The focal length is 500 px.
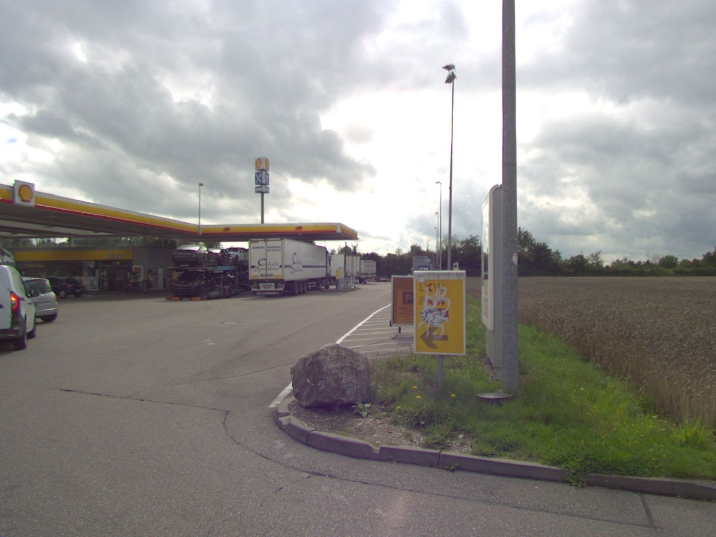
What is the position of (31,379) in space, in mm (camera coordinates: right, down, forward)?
(-4938, 1627, 7756)

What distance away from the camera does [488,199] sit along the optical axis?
23.5ft

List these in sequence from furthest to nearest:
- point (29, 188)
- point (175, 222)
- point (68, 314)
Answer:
point (175, 222)
point (29, 188)
point (68, 314)

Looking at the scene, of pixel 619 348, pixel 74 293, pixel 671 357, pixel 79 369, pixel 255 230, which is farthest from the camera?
pixel 255 230

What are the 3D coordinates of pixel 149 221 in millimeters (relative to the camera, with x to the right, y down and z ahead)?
(-15125, -3352, 37012)

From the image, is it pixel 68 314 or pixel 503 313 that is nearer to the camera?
pixel 503 313

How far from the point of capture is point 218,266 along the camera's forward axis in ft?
124

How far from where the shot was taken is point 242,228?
44.1m

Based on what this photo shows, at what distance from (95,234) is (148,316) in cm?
2502

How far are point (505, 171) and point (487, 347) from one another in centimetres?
272

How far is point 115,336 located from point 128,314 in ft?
27.8

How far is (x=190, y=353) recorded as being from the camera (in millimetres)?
10089

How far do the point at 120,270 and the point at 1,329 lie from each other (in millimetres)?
47863

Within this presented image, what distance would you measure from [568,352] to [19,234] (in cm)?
4402

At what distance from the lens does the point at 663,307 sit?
501 inches

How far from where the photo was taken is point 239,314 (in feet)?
65.0

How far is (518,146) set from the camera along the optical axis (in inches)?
224

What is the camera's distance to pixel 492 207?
6.86 meters

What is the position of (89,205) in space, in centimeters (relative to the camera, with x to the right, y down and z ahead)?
(-1613, -371, 3069)

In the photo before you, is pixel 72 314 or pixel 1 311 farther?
pixel 72 314

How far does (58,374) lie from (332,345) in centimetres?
507

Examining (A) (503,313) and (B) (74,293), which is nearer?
(A) (503,313)

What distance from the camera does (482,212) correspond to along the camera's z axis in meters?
8.06
